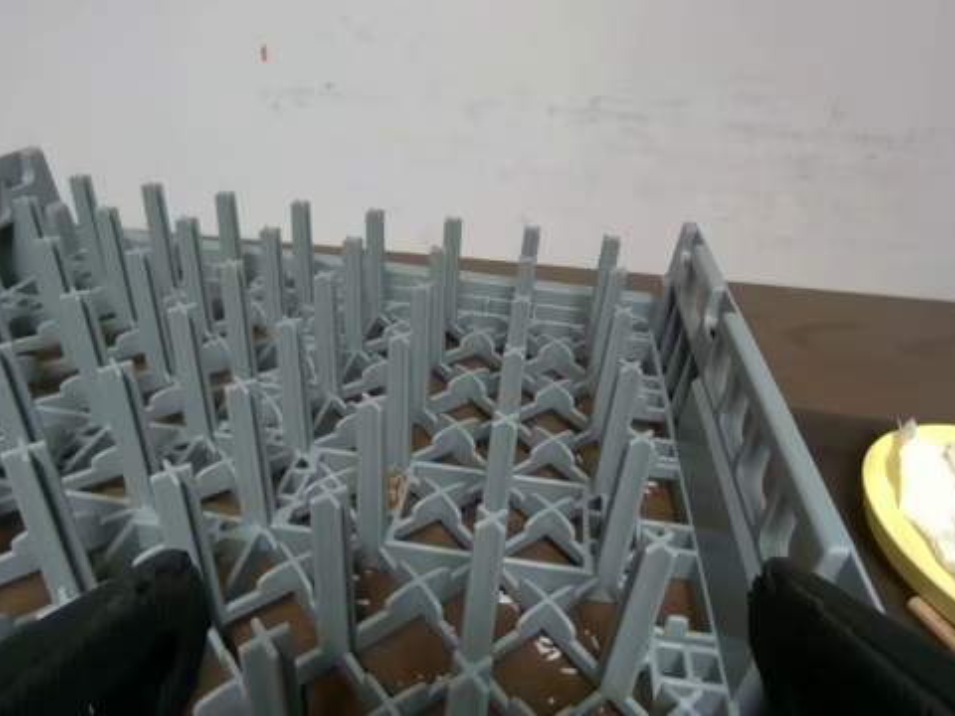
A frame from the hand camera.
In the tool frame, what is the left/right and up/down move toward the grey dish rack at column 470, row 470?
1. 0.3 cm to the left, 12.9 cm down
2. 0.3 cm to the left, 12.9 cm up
1

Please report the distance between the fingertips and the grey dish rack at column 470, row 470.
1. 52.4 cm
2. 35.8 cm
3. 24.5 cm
3

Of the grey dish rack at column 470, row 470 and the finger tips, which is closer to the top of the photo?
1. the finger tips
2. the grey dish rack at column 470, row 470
2

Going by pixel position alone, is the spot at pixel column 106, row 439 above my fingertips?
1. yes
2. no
1

